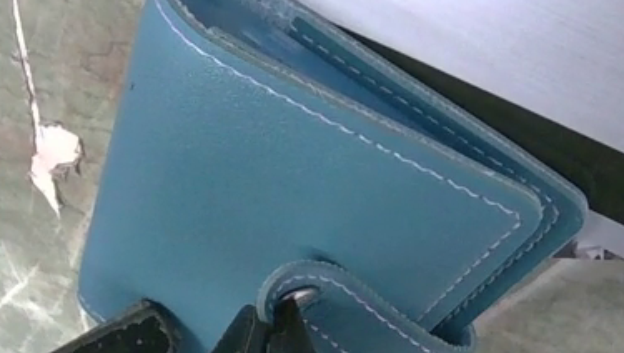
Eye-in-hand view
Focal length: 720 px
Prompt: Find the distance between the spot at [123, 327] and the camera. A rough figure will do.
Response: 160mm.

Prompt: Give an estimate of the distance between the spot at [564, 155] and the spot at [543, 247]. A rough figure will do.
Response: Straight line: 16mm.

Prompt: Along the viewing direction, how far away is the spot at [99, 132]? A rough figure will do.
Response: Around 161mm.

